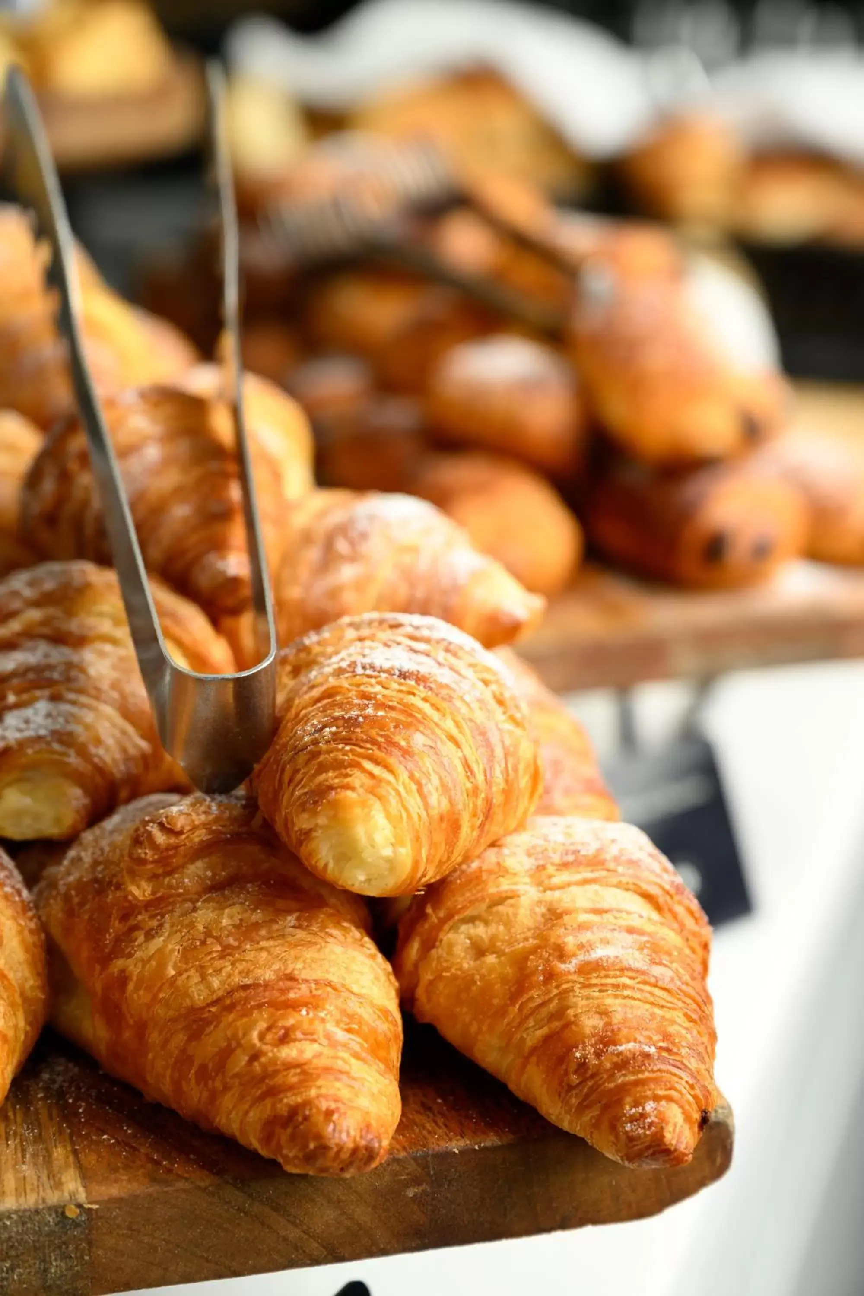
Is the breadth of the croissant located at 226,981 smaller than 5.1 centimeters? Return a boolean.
false
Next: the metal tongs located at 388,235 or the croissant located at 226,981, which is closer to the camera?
croissant
